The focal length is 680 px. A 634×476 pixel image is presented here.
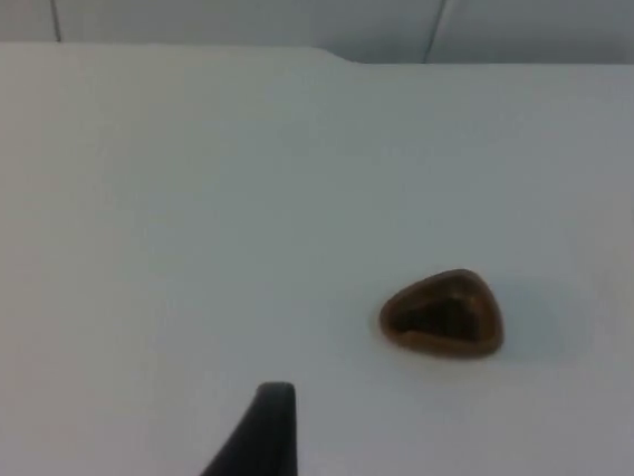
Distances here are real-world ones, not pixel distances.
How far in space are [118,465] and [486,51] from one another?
1.966 feet

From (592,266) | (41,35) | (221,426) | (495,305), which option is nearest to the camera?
(221,426)

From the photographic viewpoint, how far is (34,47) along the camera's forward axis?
0.685 meters

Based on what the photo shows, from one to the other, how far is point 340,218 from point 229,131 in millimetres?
143

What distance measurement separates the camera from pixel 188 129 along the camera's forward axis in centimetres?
64.1

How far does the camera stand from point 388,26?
0.742 m

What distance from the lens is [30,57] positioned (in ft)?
2.213

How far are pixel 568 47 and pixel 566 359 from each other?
1.421ft

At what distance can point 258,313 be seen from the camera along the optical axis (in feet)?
1.722

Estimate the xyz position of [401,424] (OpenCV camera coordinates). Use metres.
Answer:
(0.059, 0.131, 0.484)

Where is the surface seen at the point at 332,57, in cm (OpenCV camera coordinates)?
(1.6, -19.4, 74.0)

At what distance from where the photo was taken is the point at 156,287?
1.729 feet

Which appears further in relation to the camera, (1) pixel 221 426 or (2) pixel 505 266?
(2) pixel 505 266

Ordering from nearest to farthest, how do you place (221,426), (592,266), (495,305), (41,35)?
(221,426) → (495,305) → (592,266) → (41,35)

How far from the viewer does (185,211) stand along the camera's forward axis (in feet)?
1.899

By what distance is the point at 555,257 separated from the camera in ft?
1.974

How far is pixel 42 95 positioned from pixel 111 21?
4.03 inches

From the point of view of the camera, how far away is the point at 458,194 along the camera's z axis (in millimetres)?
635

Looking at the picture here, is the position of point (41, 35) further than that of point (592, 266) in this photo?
Yes

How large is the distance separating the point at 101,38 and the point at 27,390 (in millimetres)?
381

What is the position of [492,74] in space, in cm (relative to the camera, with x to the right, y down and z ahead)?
(19.3, -18.0, 75.9)

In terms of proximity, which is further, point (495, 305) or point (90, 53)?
point (90, 53)

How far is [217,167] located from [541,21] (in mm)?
417
